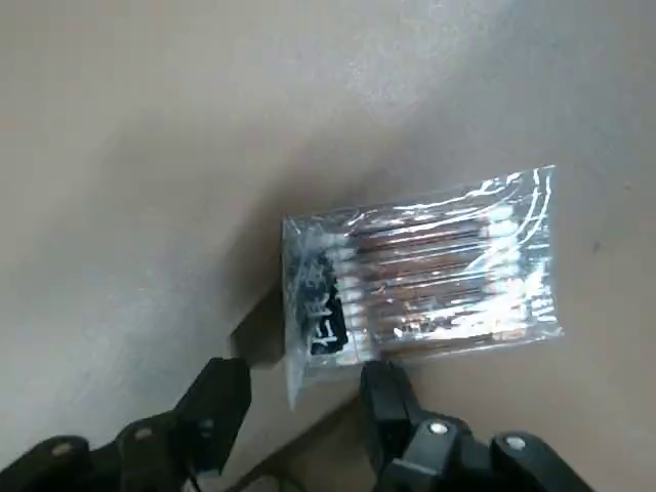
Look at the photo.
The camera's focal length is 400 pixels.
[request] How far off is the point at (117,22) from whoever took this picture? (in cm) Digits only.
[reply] 13.8
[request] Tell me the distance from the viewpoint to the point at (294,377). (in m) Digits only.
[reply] 0.176
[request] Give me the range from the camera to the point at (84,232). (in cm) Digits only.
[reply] 15.7
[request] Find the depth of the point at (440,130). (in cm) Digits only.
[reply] 15.1
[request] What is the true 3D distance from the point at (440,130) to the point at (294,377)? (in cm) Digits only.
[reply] 12.0
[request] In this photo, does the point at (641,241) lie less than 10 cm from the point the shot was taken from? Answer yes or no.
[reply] No
